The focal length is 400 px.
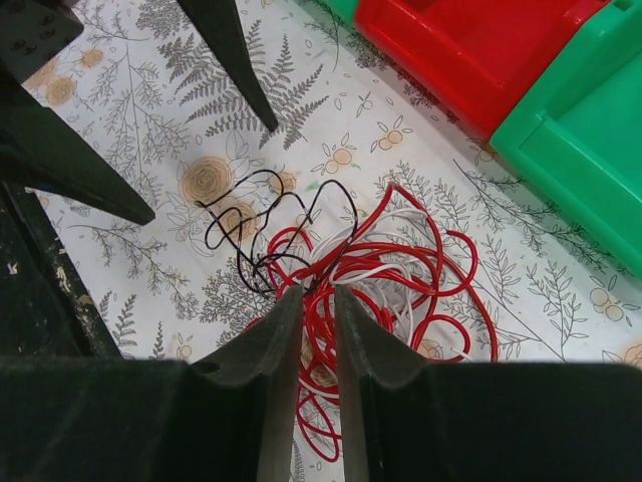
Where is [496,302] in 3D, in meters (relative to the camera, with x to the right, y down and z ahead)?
(0.098, 0.032, 0.220)

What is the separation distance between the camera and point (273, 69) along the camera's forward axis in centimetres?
29.4

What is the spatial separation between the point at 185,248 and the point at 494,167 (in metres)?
0.207

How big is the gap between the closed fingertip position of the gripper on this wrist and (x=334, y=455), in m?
0.114

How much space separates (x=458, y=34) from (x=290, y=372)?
264mm

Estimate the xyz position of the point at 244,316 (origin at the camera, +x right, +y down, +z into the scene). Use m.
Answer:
(-0.048, 0.045, 0.248)

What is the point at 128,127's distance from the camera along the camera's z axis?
307 mm

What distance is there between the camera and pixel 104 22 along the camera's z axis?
0.345 metres

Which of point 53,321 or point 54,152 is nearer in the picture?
point 54,152

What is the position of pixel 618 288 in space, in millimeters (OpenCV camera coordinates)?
(160, 23, 210)

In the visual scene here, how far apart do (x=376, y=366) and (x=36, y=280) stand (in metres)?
0.314

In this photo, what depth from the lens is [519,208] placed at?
0.231m

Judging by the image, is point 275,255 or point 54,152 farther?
point 275,255

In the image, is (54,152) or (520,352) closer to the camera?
(54,152)

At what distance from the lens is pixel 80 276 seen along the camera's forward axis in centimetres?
28.0

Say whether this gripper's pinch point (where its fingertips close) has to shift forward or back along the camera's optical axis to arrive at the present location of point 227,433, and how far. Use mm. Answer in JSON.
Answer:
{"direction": "back", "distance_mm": 103}

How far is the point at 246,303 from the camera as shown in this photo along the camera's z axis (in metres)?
0.250

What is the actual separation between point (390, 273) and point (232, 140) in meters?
0.155

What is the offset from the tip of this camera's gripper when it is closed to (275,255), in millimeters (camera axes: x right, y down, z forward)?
(-28, -13, 102)

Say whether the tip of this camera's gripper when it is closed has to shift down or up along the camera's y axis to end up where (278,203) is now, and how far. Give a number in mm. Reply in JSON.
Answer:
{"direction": "up", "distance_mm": 47}

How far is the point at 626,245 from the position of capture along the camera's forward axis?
18.4 centimetres

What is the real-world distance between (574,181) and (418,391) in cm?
20.1

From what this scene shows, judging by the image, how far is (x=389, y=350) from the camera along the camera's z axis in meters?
0.085

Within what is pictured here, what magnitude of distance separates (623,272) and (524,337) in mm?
64

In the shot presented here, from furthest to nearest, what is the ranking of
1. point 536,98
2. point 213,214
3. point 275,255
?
point 213,214 → point 275,255 → point 536,98

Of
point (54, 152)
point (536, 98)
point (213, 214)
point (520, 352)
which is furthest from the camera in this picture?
point (213, 214)

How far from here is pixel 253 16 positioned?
312mm
